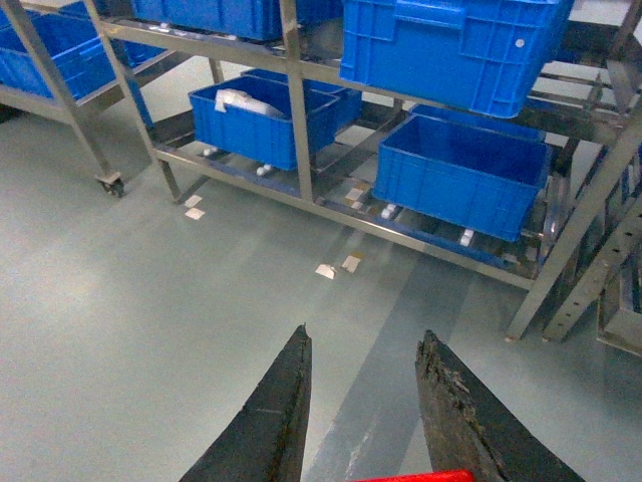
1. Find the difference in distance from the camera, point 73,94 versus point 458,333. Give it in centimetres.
22
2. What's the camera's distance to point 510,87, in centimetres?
61
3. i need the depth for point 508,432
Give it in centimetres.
7
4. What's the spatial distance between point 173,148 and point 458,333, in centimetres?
113
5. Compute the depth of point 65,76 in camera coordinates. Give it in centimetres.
136
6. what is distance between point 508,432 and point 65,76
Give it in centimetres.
170
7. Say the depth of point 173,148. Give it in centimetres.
141
